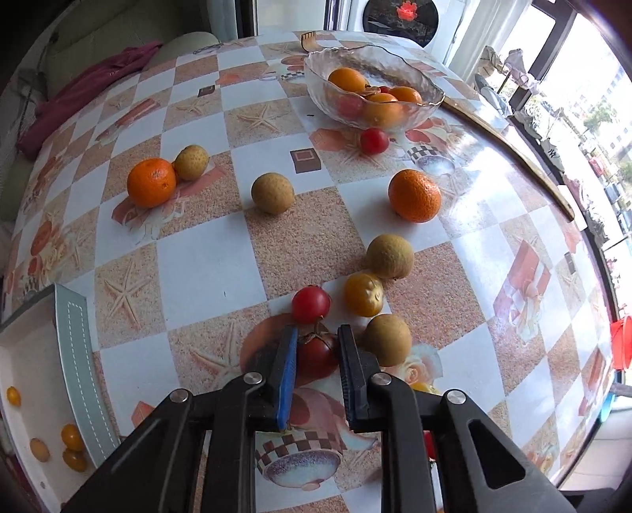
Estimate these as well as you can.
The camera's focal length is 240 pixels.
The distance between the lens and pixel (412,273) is 14.7 cm.
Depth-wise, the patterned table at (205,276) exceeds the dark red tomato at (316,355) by 2.0 cm.
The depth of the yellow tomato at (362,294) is 12.1 cm.
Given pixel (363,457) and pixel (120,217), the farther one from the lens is pixel (120,217).
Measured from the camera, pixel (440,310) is 14.0 cm away.
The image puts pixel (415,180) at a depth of 13.4 cm.
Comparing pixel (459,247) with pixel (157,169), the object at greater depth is pixel (459,247).
